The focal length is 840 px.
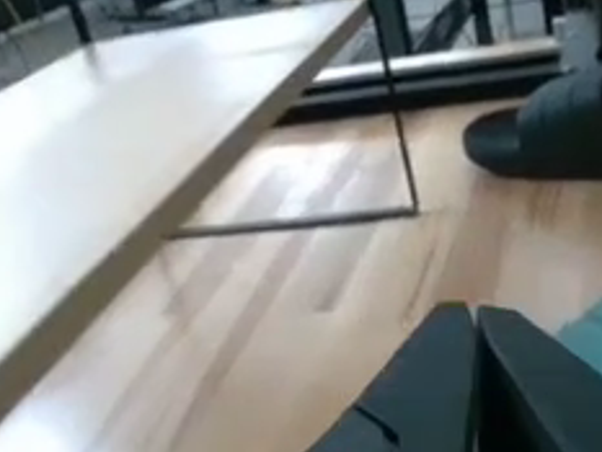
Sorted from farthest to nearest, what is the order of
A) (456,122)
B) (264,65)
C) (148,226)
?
(456,122)
(264,65)
(148,226)

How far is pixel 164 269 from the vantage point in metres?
0.61

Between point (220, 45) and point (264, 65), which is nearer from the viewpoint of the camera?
point (264, 65)

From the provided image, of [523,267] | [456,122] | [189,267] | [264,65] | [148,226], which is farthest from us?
[456,122]

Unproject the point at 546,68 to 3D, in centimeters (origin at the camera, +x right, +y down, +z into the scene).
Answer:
(22.5, -14.4, 74.0)

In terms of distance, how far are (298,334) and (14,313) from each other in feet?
0.82

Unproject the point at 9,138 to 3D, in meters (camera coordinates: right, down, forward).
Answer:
(-0.136, -0.042, 0.415)

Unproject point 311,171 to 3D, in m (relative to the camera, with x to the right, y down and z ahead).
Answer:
(0.011, -0.045, 0.699)

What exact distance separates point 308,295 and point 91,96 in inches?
6.66

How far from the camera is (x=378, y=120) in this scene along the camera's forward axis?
2.550 ft

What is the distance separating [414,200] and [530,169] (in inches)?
3.32

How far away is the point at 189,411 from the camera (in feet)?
1.43

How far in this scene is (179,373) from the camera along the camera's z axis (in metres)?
0.47

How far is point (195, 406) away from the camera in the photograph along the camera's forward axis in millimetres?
438

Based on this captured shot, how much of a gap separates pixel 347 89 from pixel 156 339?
0.40 metres

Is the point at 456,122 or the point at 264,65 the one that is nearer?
the point at 264,65

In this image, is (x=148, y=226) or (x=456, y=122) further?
(x=456, y=122)

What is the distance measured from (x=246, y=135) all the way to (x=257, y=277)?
224mm

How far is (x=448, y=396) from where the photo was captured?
0.08 metres

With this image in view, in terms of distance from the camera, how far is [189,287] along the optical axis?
1.860 ft

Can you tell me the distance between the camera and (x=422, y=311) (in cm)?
46.1

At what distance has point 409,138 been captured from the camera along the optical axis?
0.71 metres

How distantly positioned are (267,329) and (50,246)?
0.23m
